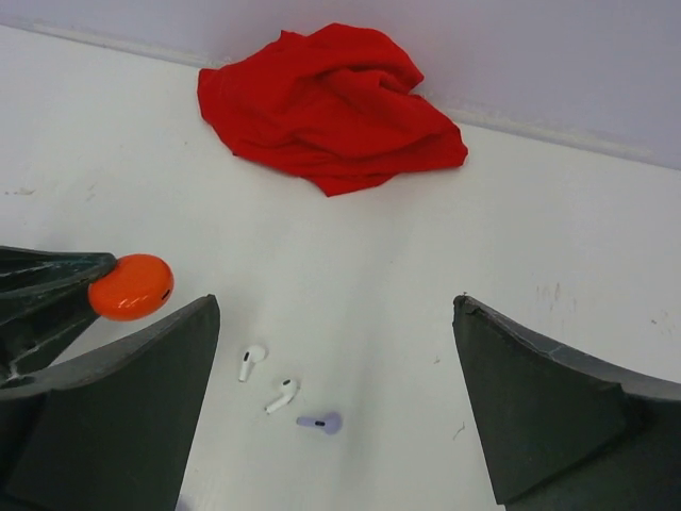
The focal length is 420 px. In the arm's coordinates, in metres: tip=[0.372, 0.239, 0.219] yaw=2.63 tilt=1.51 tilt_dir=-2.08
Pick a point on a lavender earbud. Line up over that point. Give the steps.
Lavender earbud: pixel (330, 423)
Spot straight below the gripper: (318, 434)
Gap right in the image ~ 0.009 m
Gap up in the image ~ 0.007 m
Image right, in the arm's axes = (cos(yaw), sin(yaw)) = (cos(2.63), sin(2.63)) = (-0.872, 0.490)
Image up, in the arm's axes = (-sin(yaw), cos(yaw)) = (-0.490, -0.872)
Move = gap right * image right + gap up * image up = 0.009 * (-0.872, 0.490) + 0.007 * (-0.490, -0.872) = (-0.011, -0.002) m
Goal = tip + move = (0.372, 0.239) + (-0.011, -0.002) = (0.361, 0.237) m
Length of the move = sqrt((-0.011)**2 + (-0.002)**2) = 0.011 m
Lined up before the move (within 0.02 m)? 0.011 < 0.02, so yes
